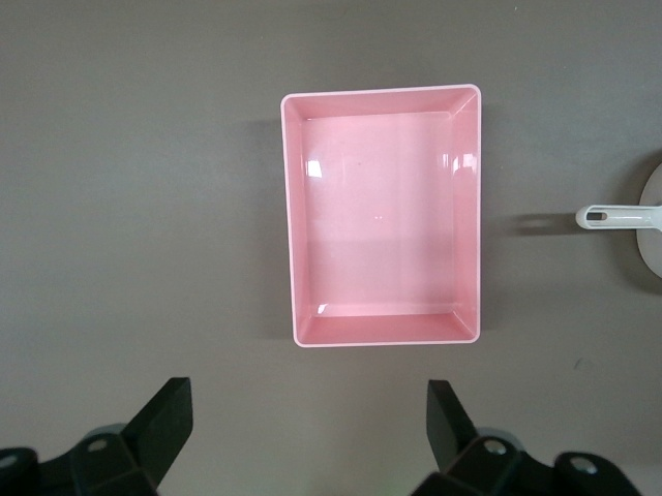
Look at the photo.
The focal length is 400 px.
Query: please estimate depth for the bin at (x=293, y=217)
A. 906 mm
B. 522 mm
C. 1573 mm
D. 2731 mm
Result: B. 522 mm
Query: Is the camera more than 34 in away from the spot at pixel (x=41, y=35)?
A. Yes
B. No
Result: B. No
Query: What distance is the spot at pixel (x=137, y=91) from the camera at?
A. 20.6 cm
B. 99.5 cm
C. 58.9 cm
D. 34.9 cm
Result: C. 58.9 cm
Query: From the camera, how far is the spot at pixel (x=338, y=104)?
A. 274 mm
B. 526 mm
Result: B. 526 mm
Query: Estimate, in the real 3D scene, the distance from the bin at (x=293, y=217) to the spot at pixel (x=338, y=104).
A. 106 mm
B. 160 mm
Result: B. 160 mm
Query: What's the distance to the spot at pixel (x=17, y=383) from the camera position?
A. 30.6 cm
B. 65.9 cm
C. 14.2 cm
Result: B. 65.9 cm
